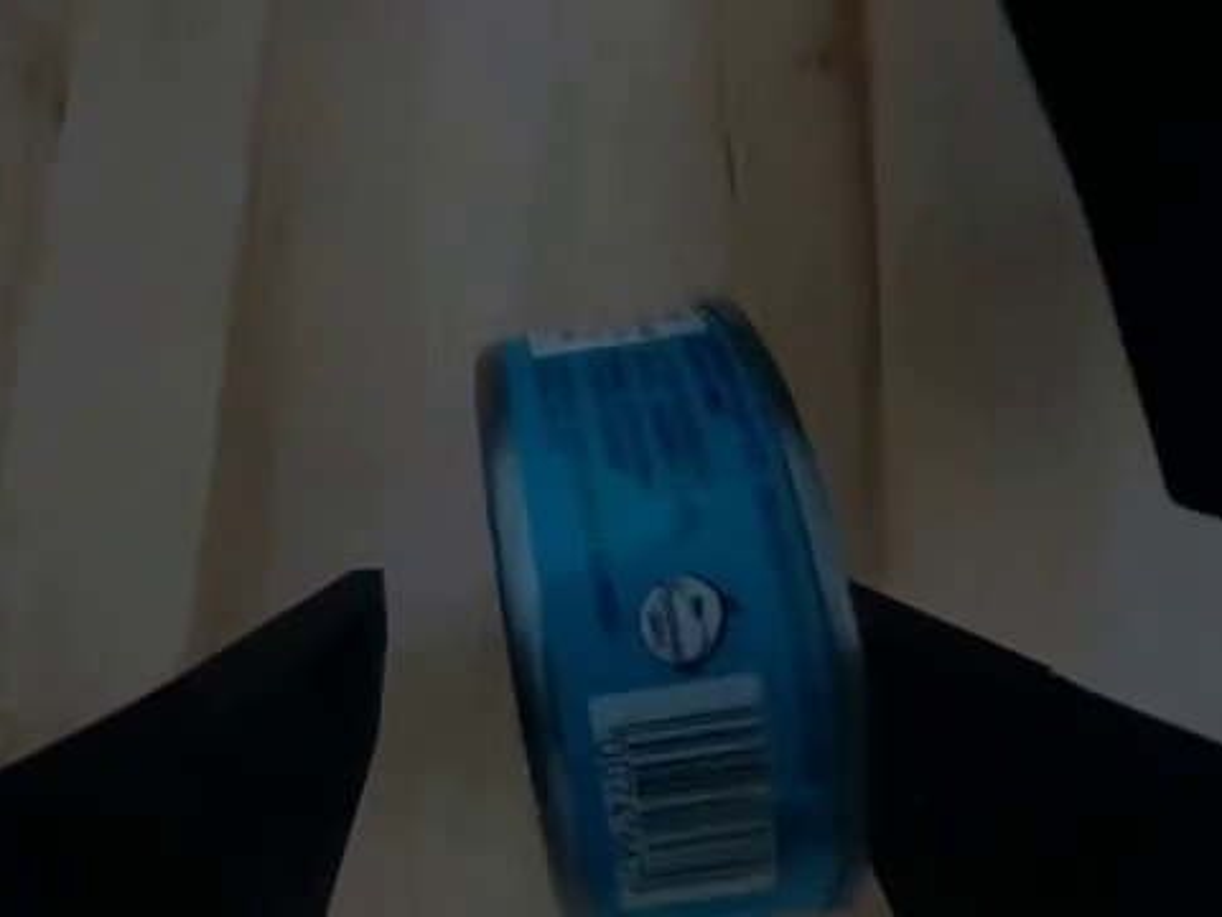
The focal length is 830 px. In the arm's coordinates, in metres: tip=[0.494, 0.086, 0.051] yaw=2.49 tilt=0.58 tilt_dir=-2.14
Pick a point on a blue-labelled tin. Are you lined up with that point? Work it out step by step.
Blue-labelled tin: pixel (660, 612)
Going straight down, the gripper lands at: (591, 604)
Offset right in the picture ≈ 0.005 m
Offset up in the picture ≈ -0.002 m
Picture right, in the arm's axes = (cos(yaw), sin(yaw)) = (cos(2.49), sin(2.49)) = (-0.795, 0.606)
Picture up, in the arm's axes = (-sin(yaw), cos(yaw)) = (-0.606, -0.795)
Move = offset right × picture right + offset up × picture up = 0.005 × (-0.795, 0.606) + (-0.002) × (-0.606, -0.795) = (-0.003, 0.005) m
Target = tip + move = (0.494, 0.086) + (-0.003, 0.005) = (0.491, 0.091) m
Length of the move = √((-0.003)² + 0.005²) = 0.006 m
Lined up (within 0.02 m)? 0.006 < 0.02, so yes
